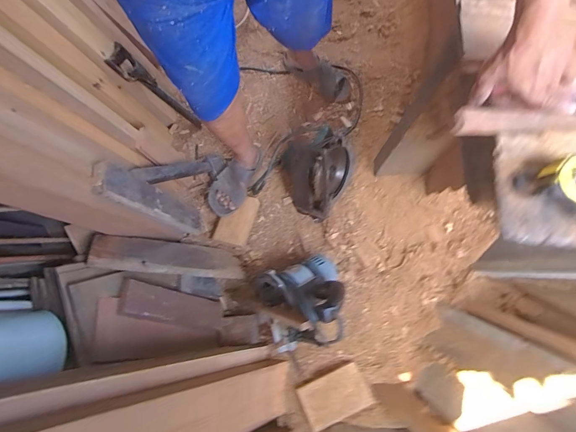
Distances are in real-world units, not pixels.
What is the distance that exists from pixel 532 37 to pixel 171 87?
1.026 metres

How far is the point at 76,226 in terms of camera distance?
79.5 centimetres

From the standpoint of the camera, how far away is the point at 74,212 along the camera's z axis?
73.3 cm

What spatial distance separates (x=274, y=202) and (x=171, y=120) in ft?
1.534

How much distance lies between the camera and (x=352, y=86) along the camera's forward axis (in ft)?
3.955

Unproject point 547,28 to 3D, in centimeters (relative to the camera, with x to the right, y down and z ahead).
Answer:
(29.9, -21.7, 38.8)

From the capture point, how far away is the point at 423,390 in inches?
31.46

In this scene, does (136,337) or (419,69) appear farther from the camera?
(419,69)

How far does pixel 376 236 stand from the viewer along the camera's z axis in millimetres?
1007

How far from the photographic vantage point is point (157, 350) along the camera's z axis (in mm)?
712

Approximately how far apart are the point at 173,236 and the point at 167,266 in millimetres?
133

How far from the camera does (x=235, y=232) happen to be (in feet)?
3.225

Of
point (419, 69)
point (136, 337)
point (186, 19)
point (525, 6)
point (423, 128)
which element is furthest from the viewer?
point (419, 69)

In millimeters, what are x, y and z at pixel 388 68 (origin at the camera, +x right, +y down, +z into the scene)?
(363, -531, 1205)

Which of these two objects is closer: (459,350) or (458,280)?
(459,350)

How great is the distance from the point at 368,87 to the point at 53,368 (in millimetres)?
1254

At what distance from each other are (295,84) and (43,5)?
2.453 ft

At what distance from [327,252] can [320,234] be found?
65 mm

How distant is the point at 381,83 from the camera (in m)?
1.188

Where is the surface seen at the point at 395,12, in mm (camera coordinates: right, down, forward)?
(411, -775, 1274)

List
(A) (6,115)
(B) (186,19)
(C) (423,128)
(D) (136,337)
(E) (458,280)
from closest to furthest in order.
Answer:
(B) (186,19) → (A) (6,115) → (D) (136,337) → (C) (423,128) → (E) (458,280)

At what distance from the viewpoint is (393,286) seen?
947 mm
